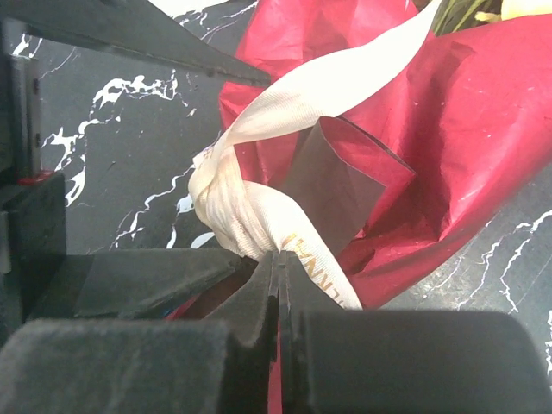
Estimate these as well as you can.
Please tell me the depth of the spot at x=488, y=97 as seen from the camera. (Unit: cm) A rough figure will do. 16 cm
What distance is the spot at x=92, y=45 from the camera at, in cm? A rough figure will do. 10 cm
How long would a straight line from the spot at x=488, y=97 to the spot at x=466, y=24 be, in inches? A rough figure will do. 2 in
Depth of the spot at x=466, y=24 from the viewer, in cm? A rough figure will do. 19 cm
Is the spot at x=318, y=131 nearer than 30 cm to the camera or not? Yes
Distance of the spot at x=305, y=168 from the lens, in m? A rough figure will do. 0.15 m
